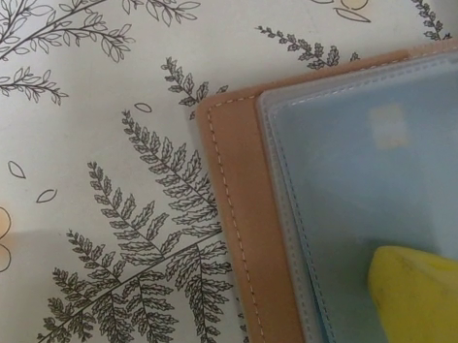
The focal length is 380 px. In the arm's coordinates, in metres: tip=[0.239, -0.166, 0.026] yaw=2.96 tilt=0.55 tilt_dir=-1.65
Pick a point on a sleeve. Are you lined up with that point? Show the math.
Sleeve: at (326, 151)
Going straight down, the gripper lands at: (184, 257)
Error right in the picture ≈ 0.037 m
Error up in the picture ≈ 0.029 m
Picture right, in the arm's axes = (cos(yaw), sin(yaw)) = (cos(2.96), sin(2.96)) = (-0.984, 0.181)
Picture up, in the arm's axes = (-sin(yaw), cos(yaw)) = (-0.181, -0.984)
Move = error right * picture right + error up * picture up = 0.037 * (-0.984, 0.181) + 0.029 * (-0.181, -0.984) = (-0.042, -0.022) m
Goal = tip + move = (0.239, -0.166) + (-0.042, -0.022) = (0.197, -0.188) m
Length of the move = sqrt((-0.042)^2 + (-0.022)^2) = 0.047 m
Lined up (within 0.02 m)? 0.047 >= 0.02, so no
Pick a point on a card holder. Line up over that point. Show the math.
Card holder: at (233, 220)
Going straight down, the gripper lands at: (184, 257)
Error right in the picture ≈ 0.013 m
Error up in the picture ≈ 0.011 m
Picture right, in the arm's axes = (cos(yaw), sin(yaw)) = (cos(2.96), sin(2.96)) = (-0.984, 0.181)
Picture up, in the arm's axes = (-sin(yaw), cos(yaw)) = (-0.181, -0.984)
Move = error right * picture right + error up * picture up = 0.013 * (-0.984, 0.181) + 0.011 * (-0.181, -0.984) = (-0.015, -0.008) m
Goal = tip + move = (0.239, -0.166) + (-0.015, -0.008) = (0.224, -0.174) m
Length of the move = sqrt((-0.015)^2 + (-0.008)^2) = 0.017 m
Already lined up (within 0.02 m)? 0.017 < 0.02, so yes
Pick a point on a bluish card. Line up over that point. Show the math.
Bluish card: at (389, 190)
Going straight down, the gripper lands at: (184, 257)
Error right in the picture ≈ 0.053 m
Error up in the picture ≈ 0.019 m
Picture right, in the arm's axes = (cos(yaw), sin(yaw)) = (cos(2.96), sin(2.96)) = (-0.984, 0.181)
Picture up, in the arm's axes = (-sin(yaw), cos(yaw)) = (-0.181, -0.984)
Move = error right * picture right + error up * picture up = 0.053 * (-0.984, 0.181) + 0.019 * (-0.181, -0.984) = (-0.056, -0.009) m
Goal = tip + move = (0.239, -0.166) + (-0.056, -0.009) = (0.183, -0.175) m
Length of the move = sqrt((-0.056)^2 + (-0.009)^2) = 0.057 m
Already lined up (within 0.02 m)? 0.057 >= 0.02, so no
